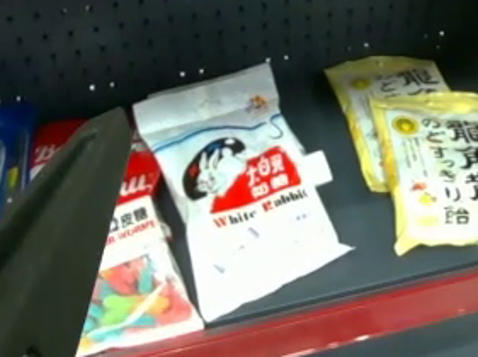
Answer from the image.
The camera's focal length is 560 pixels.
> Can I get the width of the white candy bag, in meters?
0.123 m
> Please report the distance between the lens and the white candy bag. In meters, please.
0.522 m
